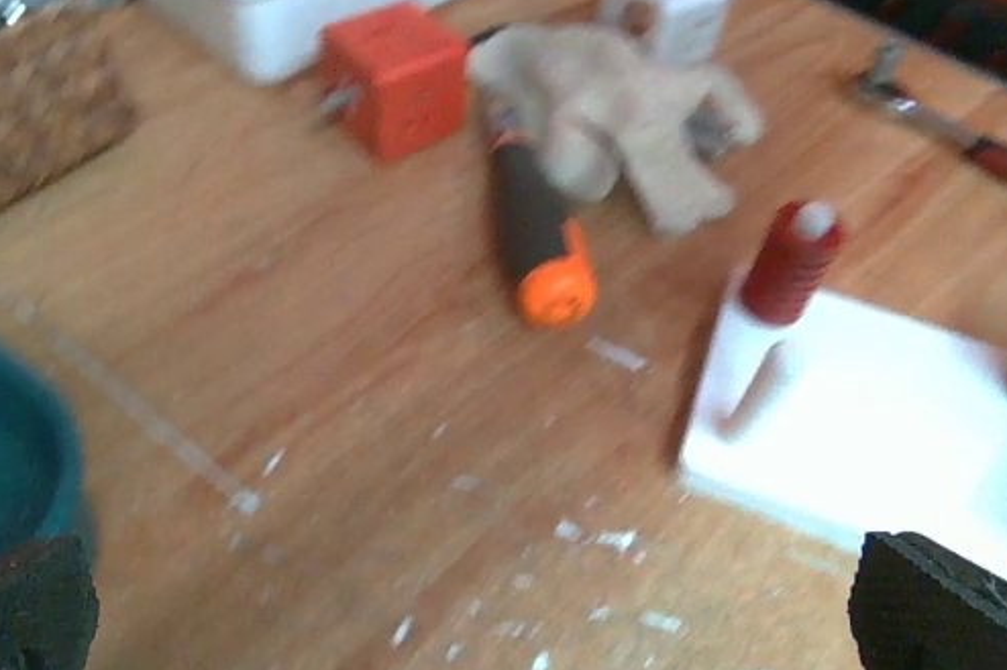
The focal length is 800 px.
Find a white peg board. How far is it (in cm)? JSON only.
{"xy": [895, 430], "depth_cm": 32.7}
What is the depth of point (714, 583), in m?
0.296
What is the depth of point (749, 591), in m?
0.295
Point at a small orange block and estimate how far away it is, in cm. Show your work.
Position in the image: (402, 64)
Opposite edges: (375, 11), (430, 145)
Apparent size = √((430 − 375)² + (145 − 11)²) = 145 px
Actual size ≈ 7.7 cm
Distance from the camera = focal length × actual size / apparent size = 800 × 7.7 / 145 = 42.5 cm
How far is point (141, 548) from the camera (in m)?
0.293
